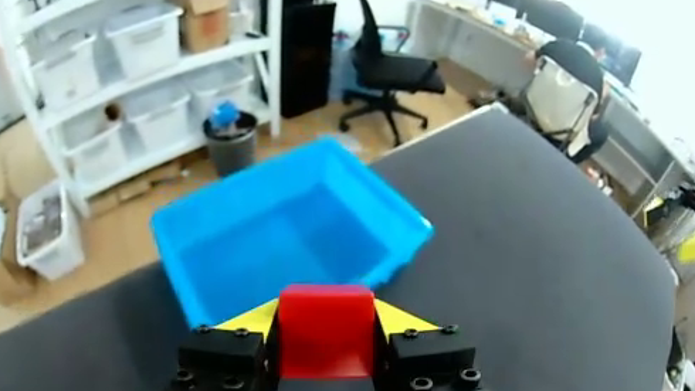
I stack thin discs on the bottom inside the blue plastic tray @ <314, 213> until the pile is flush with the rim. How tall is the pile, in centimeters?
6.9 cm
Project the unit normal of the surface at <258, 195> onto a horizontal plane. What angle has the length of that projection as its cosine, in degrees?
5°
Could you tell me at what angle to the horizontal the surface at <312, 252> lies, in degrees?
1°
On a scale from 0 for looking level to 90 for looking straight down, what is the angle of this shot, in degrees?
47°
